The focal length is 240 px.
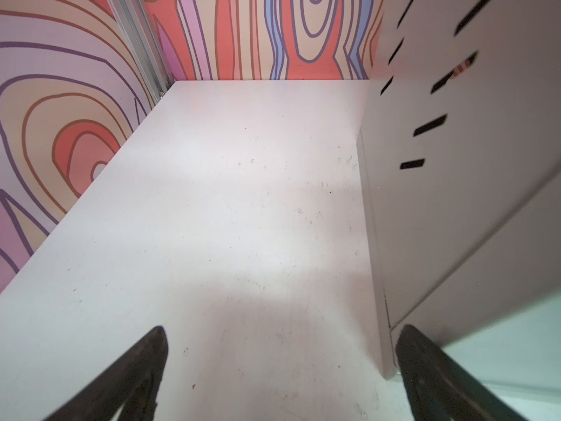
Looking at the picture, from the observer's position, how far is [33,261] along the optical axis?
202 mm

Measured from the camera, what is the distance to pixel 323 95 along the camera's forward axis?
0.336 metres

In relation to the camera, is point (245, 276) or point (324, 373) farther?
point (245, 276)

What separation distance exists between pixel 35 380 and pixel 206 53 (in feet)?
1.411

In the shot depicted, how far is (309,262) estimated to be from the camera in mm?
183

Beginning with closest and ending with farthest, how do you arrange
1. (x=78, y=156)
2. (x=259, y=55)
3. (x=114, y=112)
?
(x=78, y=156) → (x=114, y=112) → (x=259, y=55)

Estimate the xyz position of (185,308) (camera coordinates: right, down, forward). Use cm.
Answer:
(-6.7, 6.5, 16.9)

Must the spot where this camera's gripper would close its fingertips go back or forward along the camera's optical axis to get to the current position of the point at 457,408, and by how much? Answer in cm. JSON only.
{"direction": "back", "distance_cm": 3.1}

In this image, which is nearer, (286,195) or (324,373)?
(324,373)

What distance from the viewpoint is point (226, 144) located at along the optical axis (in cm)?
28.4

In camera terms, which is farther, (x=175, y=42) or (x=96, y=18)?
(x=175, y=42)

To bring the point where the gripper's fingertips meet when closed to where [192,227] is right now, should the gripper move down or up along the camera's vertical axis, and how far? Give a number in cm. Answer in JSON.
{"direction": "up", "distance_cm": 3.5}

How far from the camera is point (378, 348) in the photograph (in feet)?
0.479

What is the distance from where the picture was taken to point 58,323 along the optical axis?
6.68 inches

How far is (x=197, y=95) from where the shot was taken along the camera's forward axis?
361 mm

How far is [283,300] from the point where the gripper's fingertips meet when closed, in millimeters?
73

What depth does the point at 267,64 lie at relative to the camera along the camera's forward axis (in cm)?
39.6

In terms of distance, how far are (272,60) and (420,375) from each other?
1.407 feet

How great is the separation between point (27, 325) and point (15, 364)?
0.024 metres

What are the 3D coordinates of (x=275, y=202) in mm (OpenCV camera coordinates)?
(-5, -7, 222)

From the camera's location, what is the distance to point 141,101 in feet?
1.334

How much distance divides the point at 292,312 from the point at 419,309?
85mm

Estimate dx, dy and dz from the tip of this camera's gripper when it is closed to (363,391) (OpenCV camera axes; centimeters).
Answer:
(4.7, 4.6, 3.9)

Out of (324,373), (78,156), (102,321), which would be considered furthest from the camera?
(78,156)

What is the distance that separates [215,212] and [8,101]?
0.236m

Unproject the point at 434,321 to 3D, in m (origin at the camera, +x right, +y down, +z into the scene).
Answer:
(0.058, 0.039, 0.088)

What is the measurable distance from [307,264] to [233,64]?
0.368m
